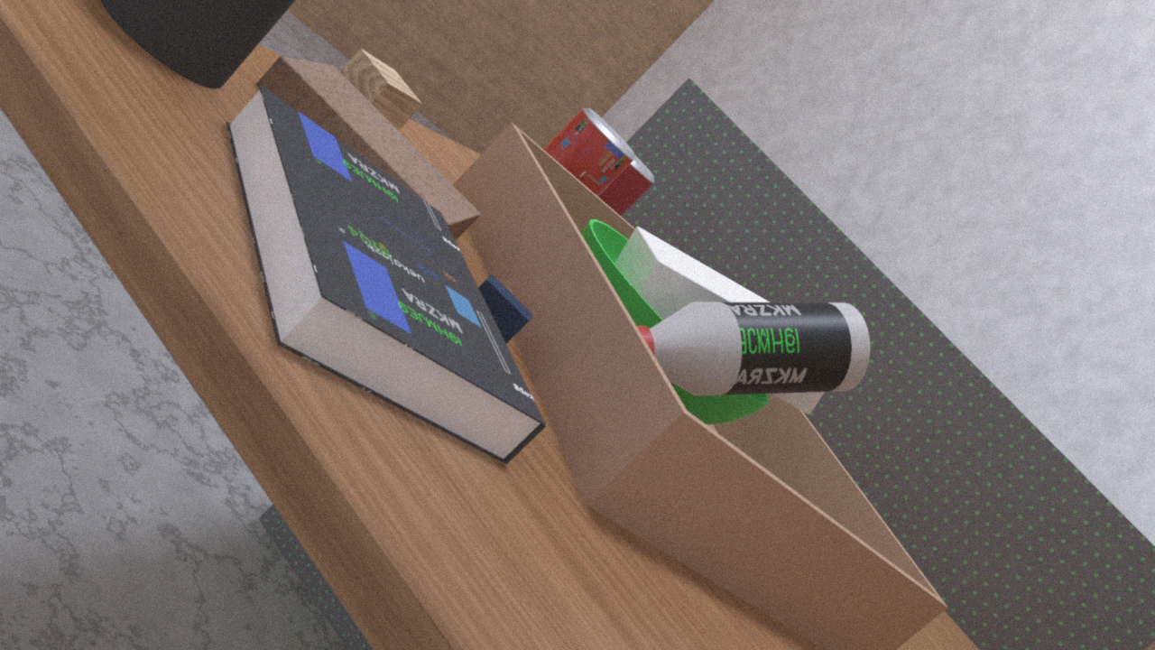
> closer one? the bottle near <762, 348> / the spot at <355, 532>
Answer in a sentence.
The nearer one is the spot at <355, 532>.
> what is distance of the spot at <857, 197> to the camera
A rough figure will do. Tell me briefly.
Around 144 inches.
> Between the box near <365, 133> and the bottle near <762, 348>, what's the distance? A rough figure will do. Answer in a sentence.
That's roughly 12 inches.
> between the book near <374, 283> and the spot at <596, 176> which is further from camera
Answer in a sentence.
That's the spot at <596, 176>.
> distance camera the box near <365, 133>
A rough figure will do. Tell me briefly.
Somewhere near 28 inches.
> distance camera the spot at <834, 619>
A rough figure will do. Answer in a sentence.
I'd say 28 inches.
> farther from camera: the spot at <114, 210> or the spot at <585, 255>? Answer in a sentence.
I think the spot at <585, 255>.
